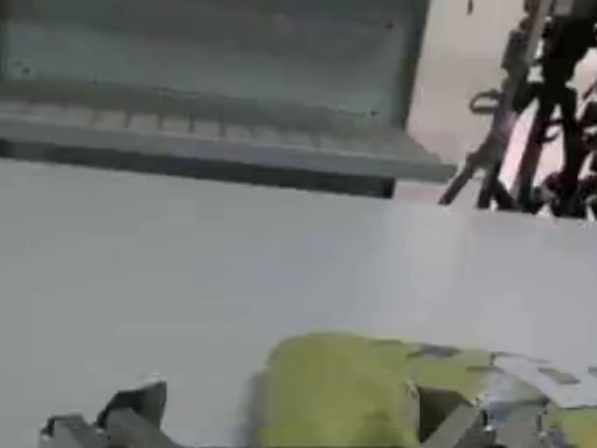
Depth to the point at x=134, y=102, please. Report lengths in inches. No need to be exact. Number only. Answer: 46
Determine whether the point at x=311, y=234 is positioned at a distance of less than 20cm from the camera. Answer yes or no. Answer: No.
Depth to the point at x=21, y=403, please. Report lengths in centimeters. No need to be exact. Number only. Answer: 23
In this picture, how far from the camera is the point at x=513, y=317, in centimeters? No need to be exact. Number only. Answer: 40
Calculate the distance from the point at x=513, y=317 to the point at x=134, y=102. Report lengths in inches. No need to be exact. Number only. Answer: 37
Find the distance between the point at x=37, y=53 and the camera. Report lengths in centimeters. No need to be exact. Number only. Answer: 122
